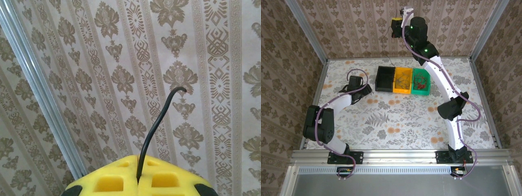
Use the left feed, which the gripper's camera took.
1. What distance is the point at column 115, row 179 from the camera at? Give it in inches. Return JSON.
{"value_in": 2.8}
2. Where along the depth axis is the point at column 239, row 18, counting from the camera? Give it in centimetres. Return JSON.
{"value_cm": 25.0}
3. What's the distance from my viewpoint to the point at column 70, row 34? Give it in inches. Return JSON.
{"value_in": 18.0}
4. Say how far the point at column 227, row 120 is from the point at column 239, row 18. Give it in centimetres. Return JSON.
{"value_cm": 17.6}
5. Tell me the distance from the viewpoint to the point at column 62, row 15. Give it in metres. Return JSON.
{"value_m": 0.441}
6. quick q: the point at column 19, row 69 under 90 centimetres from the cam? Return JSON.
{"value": true}
